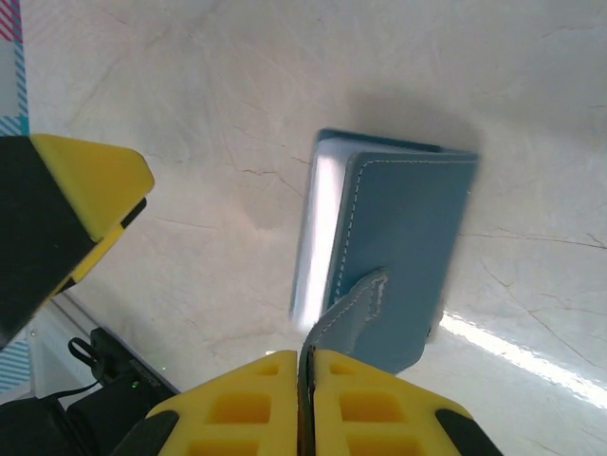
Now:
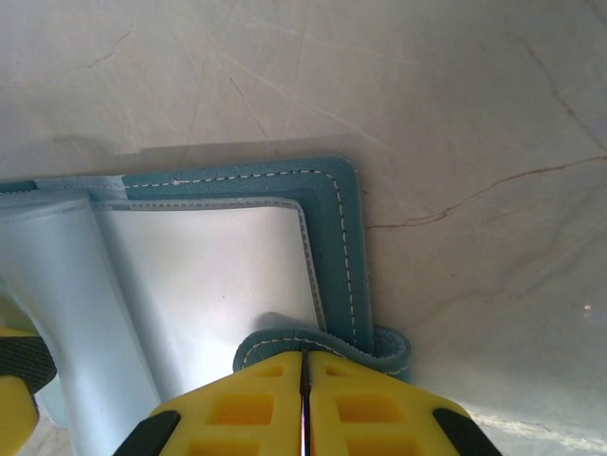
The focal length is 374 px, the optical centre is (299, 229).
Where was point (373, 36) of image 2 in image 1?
out of view
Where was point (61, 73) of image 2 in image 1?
[557, 103]
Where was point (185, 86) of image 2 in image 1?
out of view
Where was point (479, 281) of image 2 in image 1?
out of view
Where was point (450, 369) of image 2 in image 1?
out of view
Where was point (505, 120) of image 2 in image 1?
out of view
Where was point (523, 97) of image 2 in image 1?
out of view
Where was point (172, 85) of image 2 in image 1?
out of view
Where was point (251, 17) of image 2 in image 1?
out of view
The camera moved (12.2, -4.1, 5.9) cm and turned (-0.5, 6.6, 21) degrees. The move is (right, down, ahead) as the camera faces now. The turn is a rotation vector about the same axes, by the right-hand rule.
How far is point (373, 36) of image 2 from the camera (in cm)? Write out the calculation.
In image 1: out of view, so can't triangulate
Depth ≈ 6.5 cm
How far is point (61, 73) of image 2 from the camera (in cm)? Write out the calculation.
In image 1: (557, 103)
Lens distortion: small
Corrected for the turn = (557, 103) rotated by (0.5, -6.6, -21) degrees = (442, 35)
Shift in x = 442 − 61 = 381 px
Pixels from centre = 442 − 299 = 143 px
Depth = (focal length × move right − pixels from centre × move ahead) / shift = (374 × 12.2 − 143 × 5.9) / 381 = (4562.8 − 843.7) / 381 = 3719.1 / 381 = 9.8 cm
